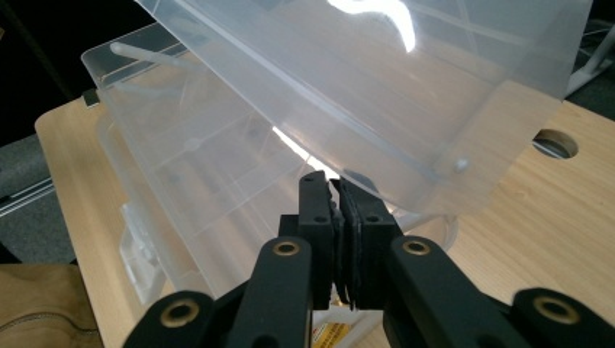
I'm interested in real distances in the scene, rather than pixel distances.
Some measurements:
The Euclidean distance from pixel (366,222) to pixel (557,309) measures 0.039 metres.
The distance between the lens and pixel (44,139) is 0.470 metres.
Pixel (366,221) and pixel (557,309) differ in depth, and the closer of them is pixel (557,309).
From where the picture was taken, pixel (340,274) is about 0.086 metres away.
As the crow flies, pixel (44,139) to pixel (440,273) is 0.590 metres.
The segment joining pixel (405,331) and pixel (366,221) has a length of 0.026 metres.
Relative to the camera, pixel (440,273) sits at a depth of 0.061 metres.
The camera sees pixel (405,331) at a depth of 0.067 metres.
